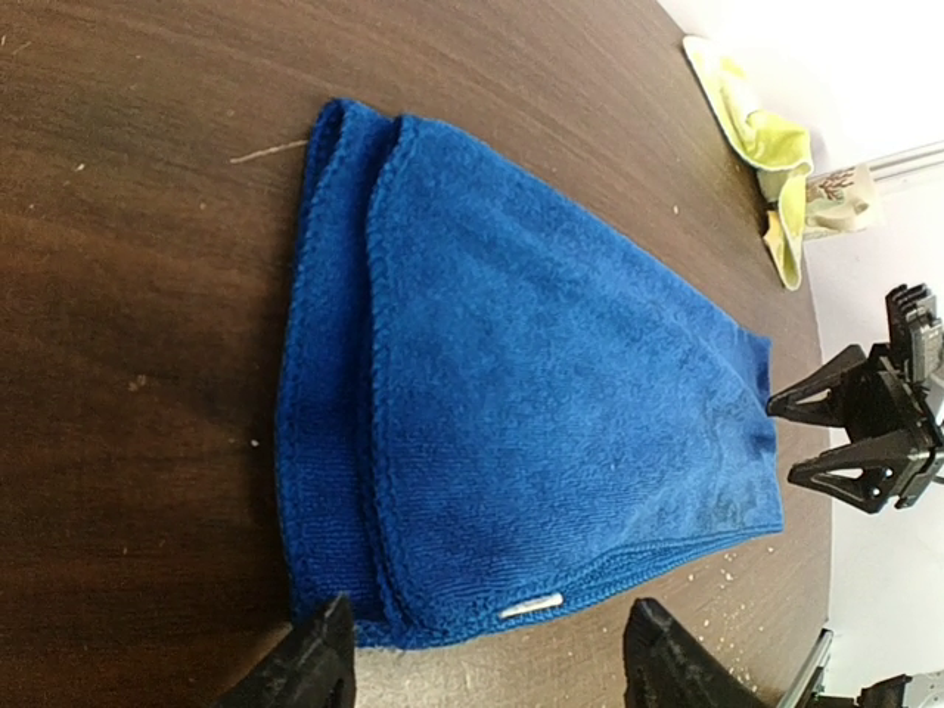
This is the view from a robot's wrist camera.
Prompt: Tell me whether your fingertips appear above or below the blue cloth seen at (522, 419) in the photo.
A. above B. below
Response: B

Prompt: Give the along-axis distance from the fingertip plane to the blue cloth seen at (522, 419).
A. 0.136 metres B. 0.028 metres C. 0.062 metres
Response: C

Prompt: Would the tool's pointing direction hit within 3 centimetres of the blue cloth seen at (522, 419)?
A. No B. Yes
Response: B

